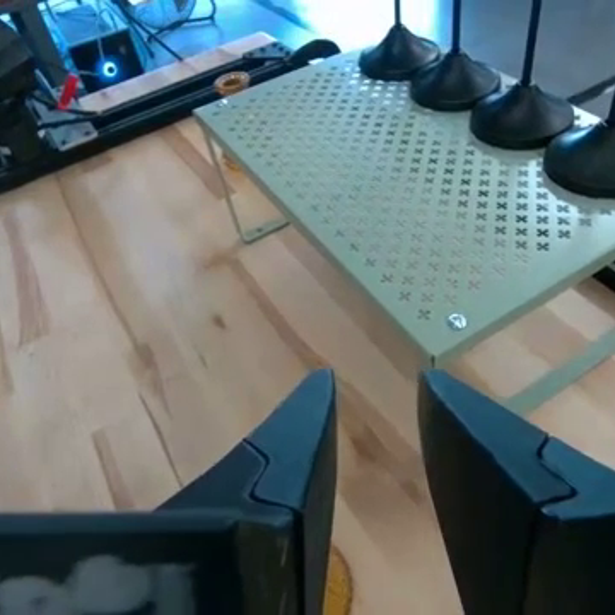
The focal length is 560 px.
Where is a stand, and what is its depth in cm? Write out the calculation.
Location: (390, 62)
Edge pixels: (362, 71), (412, 32)
Size in pixels = sqrt((412 - 362)^2 + (71 - 32)^2) = 63 px
Actual size: about 5.1 cm
Distance from the camera = focal length * actual size / size in pixels = 560 * 5.1 / 63 = 45.3 cm
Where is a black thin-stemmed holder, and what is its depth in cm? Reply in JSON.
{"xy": [602, 161], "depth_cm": 31.6}
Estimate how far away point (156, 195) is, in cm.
62.5
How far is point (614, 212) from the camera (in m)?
0.308
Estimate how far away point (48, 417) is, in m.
0.434
